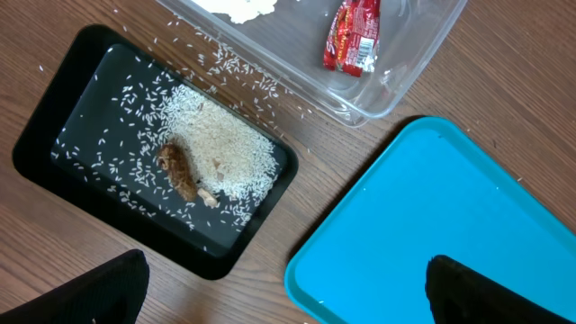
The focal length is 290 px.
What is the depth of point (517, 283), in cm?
41.2
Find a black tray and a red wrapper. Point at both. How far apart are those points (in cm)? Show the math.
Black tray: at (76, 112), depth ~ 33.9 cm
Red wrapper: at (353, 36), depth ~ 32.1 cm
Difference in the image plane ~ 32.9 cm
Depth difference = 33.9 - 32.1 = 1.8 cm
Total distance = sqrt(difference in the image plane**2 + depth difference**2) = sqrt(32.9**2 + 1.8**2) = 32.9 cm
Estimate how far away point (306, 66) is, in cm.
34.9
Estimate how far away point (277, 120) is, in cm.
35.8
